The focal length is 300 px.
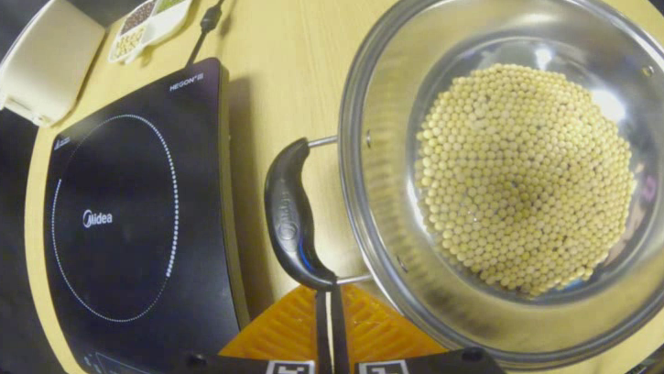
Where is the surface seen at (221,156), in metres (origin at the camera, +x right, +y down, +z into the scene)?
(-0.073, -0.022, 0.182)

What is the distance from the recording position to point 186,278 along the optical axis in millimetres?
165

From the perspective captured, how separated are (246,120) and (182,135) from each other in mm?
71

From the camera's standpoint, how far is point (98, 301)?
0.575 ft

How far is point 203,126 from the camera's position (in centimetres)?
18.8

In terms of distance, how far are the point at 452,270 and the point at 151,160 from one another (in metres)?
0.229

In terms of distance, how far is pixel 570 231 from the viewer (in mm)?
159

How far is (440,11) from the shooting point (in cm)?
15.7

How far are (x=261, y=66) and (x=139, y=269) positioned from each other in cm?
23.2

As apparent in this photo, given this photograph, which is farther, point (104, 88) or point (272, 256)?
point (104, 88)

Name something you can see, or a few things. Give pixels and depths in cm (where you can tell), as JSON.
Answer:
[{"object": "wide steel pot", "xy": [386, 206]}, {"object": "black induction cooktop", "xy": [134, 215], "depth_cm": 18.3}, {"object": "white toaster", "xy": [46, 60]}]

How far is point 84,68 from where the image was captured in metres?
0.331

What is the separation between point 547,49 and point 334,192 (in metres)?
0.228

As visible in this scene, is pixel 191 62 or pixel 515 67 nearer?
pixel 515 67

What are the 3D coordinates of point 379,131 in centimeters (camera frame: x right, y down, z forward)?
(2.9, -3.8, 17.2)

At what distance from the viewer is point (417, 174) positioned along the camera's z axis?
19.6cm

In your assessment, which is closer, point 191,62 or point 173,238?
point 173,238

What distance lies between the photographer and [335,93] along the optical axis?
0.761 ft
